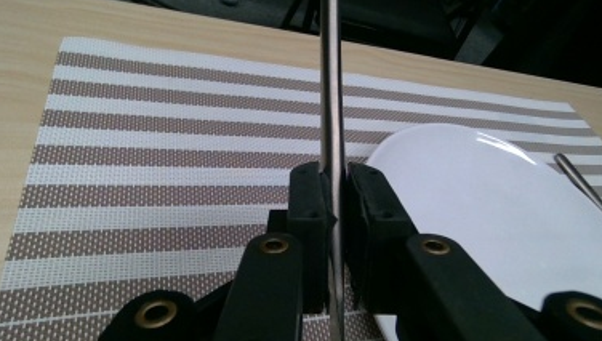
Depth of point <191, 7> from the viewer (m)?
1.337
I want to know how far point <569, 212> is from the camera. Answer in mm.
230
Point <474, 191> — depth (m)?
0.224
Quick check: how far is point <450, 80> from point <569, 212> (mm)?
145
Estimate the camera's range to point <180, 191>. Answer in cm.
16.8
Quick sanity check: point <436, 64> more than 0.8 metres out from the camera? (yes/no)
no
